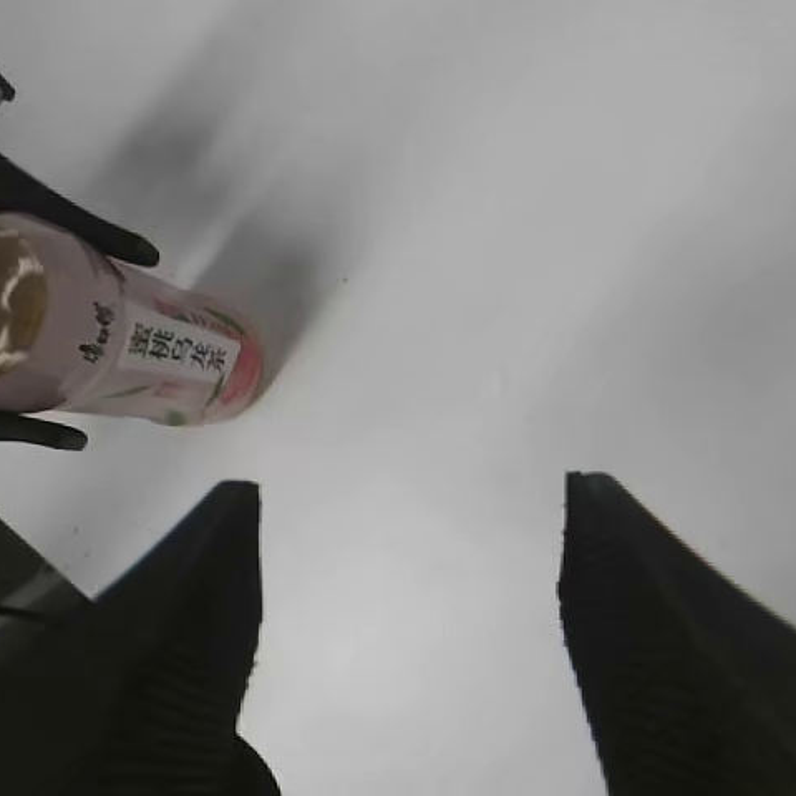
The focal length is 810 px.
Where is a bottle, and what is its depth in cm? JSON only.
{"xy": [9, 314], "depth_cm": 22.9}
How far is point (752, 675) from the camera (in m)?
0.071
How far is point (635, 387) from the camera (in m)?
0.371
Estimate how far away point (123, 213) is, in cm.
43.5
